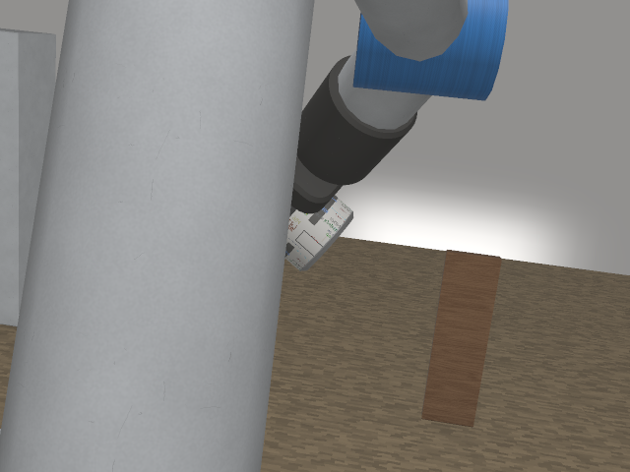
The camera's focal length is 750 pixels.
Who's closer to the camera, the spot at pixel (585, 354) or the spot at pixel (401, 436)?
spot at pixel (401, 436)
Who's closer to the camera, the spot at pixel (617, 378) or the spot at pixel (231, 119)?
spot at pixel (231, 119)
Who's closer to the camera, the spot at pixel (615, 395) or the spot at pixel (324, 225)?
spot at pixel (324, 225)
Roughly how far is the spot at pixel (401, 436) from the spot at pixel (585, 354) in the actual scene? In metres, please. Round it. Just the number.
1.2
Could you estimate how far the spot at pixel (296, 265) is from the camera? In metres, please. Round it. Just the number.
0.7
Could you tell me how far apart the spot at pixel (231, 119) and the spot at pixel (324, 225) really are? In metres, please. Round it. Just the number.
0.5
